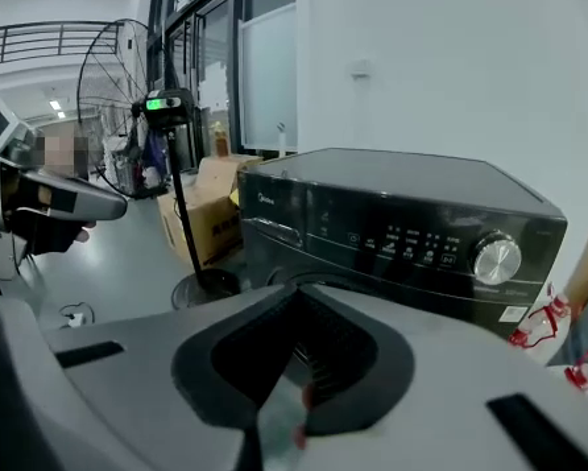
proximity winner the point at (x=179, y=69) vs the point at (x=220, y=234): The point at (x=220, y=234)
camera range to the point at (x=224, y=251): 148.7 cm
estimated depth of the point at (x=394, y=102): 70.6 cm
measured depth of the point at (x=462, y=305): 24.1 cm
